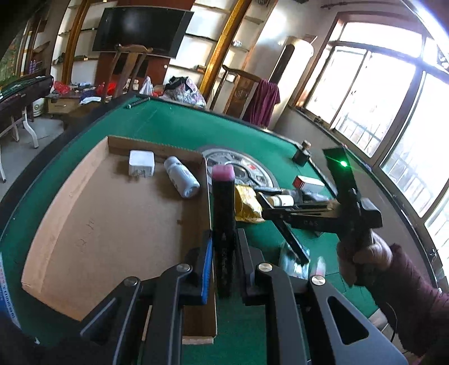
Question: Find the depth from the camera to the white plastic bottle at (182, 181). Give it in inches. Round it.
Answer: Somewhere near 10 inches.

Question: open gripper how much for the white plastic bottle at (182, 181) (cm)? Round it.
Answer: Looks like 4 centimeters.

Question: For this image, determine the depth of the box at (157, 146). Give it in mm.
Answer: The camera is 305 millimeters from the box at (157, 146).

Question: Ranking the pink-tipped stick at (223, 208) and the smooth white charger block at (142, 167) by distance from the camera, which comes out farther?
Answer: The smooth white charger block is the more distant one.

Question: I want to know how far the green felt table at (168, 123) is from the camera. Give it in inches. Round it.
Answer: The camera is 19 inches from the green felt table at (168, 123).

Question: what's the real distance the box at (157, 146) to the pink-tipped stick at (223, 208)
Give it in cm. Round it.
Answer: Looks like 26 centimeters.

